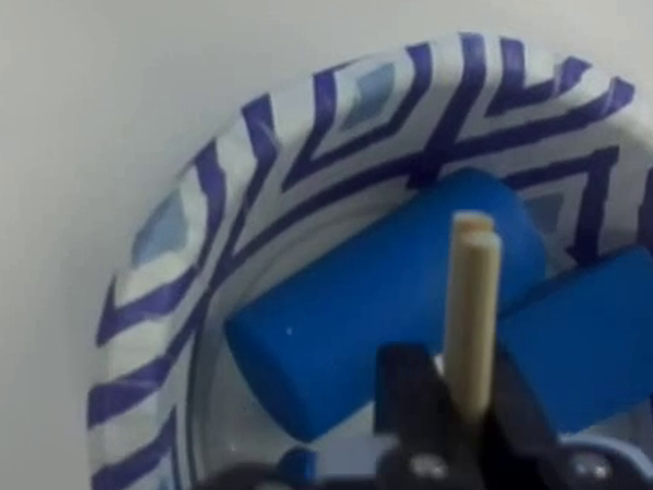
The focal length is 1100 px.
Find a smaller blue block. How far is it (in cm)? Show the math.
Pixel: (596, 335)
Edges: (563, 275), (631, 406)
Apparent span = sqrt((631 - 563)^2 + (406 - 275)^2) = 148 px
Physical span: about 2.9 cm
Depth = focal length * physical span / apparent span = 1100 * 2.9 / 148 = 21.6 cm
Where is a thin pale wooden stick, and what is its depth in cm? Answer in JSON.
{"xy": [476, 365], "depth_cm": 15.3}
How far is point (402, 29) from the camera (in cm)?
25.1
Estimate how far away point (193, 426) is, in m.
0.223
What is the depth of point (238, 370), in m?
0.220
